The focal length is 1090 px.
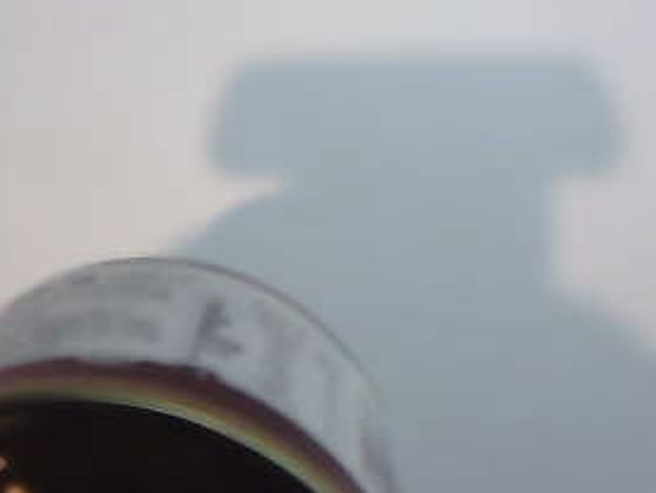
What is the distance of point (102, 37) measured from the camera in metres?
0.241

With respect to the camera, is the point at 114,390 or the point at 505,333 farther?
the point at 505,333

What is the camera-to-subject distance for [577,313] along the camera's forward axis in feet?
0.779

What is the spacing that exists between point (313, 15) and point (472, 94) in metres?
0.039

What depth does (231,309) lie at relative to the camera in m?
0.096

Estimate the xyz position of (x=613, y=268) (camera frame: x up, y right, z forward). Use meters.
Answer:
(-0.004, 0.059, 0.238)

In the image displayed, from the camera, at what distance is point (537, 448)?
9.31 inches

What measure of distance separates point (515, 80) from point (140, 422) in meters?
0.176

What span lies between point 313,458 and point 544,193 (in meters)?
0.165

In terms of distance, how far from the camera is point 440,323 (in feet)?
0.780

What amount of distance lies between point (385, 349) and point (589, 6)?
86mm

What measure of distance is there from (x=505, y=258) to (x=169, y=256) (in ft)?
0.237

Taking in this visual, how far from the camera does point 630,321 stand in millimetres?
237

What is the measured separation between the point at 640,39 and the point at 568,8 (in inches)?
0.64

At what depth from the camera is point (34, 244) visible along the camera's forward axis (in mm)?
239

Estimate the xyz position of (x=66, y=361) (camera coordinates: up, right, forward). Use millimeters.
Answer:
(-9, -20, 82)

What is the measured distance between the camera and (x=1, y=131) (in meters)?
0.240

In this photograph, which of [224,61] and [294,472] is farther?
[224,61]

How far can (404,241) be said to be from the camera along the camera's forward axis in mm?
239

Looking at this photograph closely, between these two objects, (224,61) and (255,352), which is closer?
(255,352)

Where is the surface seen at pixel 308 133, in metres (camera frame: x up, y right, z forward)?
(0.025, -0.004, 0.240)
